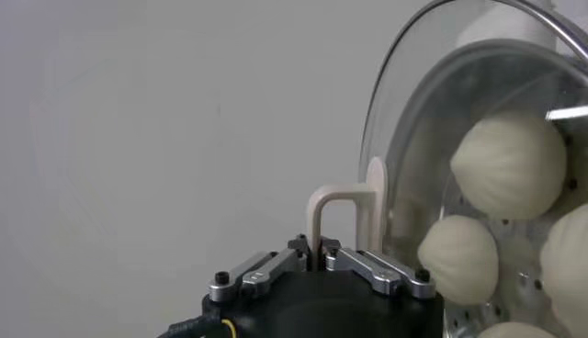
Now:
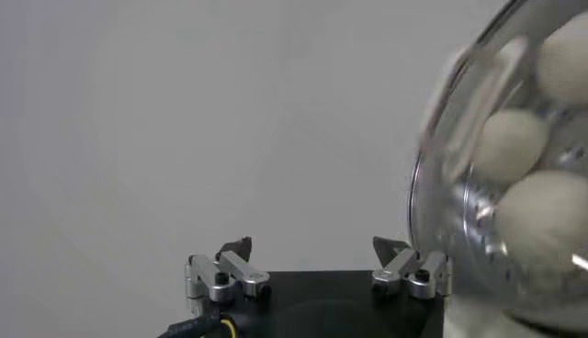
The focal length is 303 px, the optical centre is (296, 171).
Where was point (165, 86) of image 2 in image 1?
[106, 217]
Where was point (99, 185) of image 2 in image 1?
out of view
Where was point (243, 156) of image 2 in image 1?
[204, 270]
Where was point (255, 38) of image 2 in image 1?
[187, 145]
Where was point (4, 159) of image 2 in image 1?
out of view
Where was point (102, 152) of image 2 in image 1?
[53, 303]
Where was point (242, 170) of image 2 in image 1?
[207, 285]
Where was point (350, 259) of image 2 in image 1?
out of view
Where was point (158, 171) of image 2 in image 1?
[118, 308]
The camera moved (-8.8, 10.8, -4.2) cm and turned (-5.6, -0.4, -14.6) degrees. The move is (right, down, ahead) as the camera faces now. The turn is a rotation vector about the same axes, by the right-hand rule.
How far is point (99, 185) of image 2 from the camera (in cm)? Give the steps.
Match in image 1: out of view, so can't triangulate
Depth by eye ≈ 61.4 cm
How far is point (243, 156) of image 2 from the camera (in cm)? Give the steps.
Match in image 1: (204, 270)
Lens distortion: small
With the camera's turn undone = (204, 270) rotated by (5.6, 0.4, 14.6) degrees = (191, 213)
Disparity in y = 213 − 156 = 57 px
Pixels from centre = 213 − 171 = 42 px
Depth = (focal length × move down − pixels from centre × move ahead) / disparity = (303 × 10.8 − 42 × (-4.2)) / 57 = (3272.4 − (-176.4)) / 57 = 3448.8 / 57 = 60.5 cm
